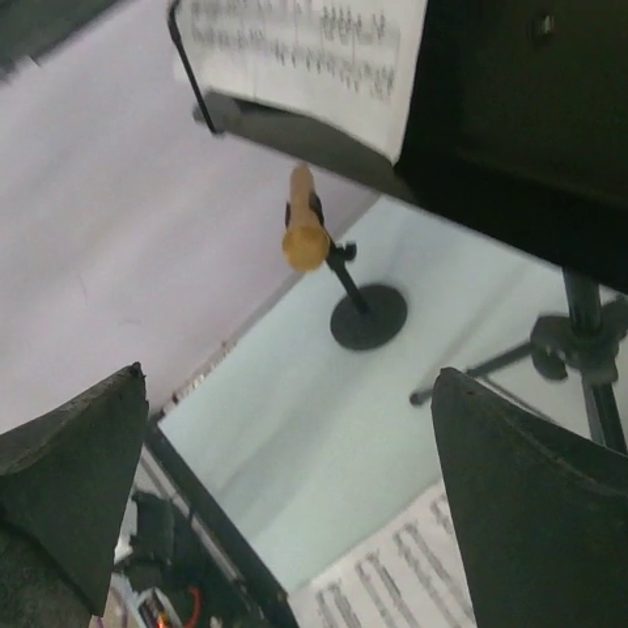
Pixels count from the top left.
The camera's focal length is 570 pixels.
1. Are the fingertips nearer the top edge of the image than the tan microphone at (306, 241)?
no
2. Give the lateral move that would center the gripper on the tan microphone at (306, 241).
1.5 centimeters to the right
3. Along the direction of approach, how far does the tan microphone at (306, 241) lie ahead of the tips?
33.2 centimeters
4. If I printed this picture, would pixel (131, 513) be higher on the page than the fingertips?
no
